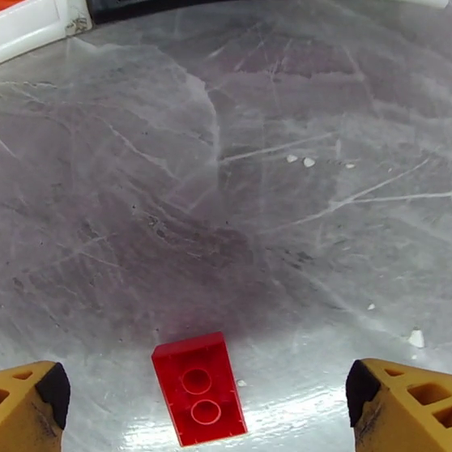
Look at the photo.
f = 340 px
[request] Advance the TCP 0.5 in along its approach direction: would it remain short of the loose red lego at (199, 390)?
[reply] Yes
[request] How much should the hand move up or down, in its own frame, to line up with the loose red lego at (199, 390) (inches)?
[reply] Roughly 1.7 in down.
